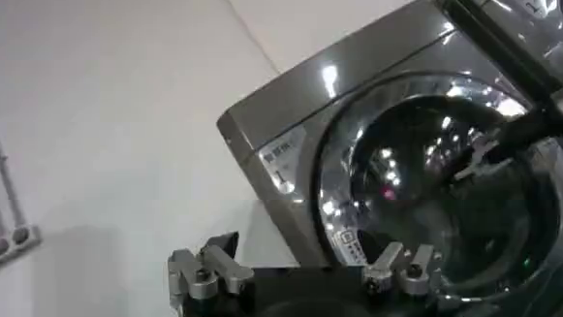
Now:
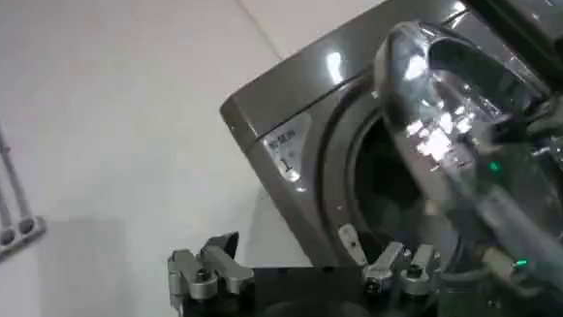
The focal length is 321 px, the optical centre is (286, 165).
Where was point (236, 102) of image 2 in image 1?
[233, 115]
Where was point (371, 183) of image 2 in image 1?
[364, 195]
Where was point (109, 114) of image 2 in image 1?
[108, 125]
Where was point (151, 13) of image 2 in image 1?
[151, 26]
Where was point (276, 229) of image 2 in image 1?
[271, 240]
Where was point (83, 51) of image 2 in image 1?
[83, 62]
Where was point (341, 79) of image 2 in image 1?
[335, 93]
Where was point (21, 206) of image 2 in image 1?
[16, 216]
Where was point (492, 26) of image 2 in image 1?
[480, 45]
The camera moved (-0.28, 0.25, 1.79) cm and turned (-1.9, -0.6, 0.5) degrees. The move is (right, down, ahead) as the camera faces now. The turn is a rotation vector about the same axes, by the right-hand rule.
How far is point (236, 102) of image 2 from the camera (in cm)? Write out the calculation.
Match in image 1: (233, 115)
Lens distortion: small
Corrected for the turn = (233, 115) rotated by (1.9, 0.6, -0.5) degrees = (236, 105)
Disparity in y = 105 - 102 = 3 px, too small to triangulate
Depth ≈ 72.4 cm
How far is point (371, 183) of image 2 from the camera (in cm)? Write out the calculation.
Match in image 1: (364, 195)
Lens distortion: small
Corrected for the turn = (364, 195) rotated by (1.9, 0.6, -0.5) degrees = (368, 184)
Disparity in x = 368 - 371 = -3 px, too small to triangulate
Depth ≈ 69.7 cm
